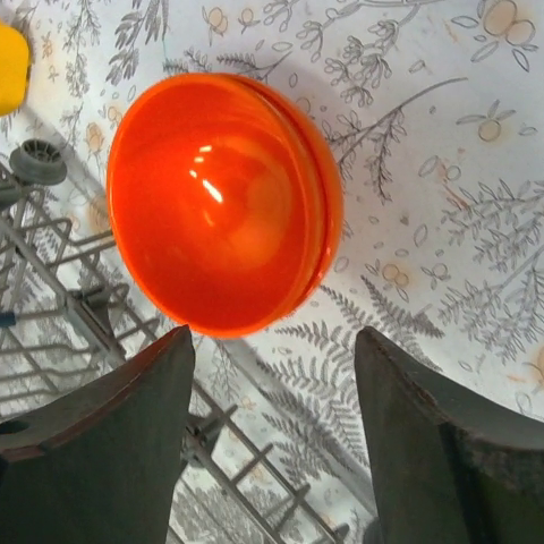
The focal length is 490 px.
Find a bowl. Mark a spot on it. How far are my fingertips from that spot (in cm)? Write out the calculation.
Where the fingertips would meet: at (272, 338), depth ≈ 14.9 cm
Bowl: at (226, 209), depth ≈ 24.6 cm
Forward = object depth - fingertip depth = 24.6 - 14.9 = 9.7 cm
Right of the fingertips ≈ -2.4 cm
Down from the fingertips ≈ -5.3 cm
Distance = sqrt(forward^2 + right^2 + down^2) = sqrt(9.7^2 + (-2.4)^2 + (-5.3)^2) = 11.3 cm
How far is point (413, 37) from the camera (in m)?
0.208
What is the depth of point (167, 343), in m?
0.126
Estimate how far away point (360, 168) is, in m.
0.237
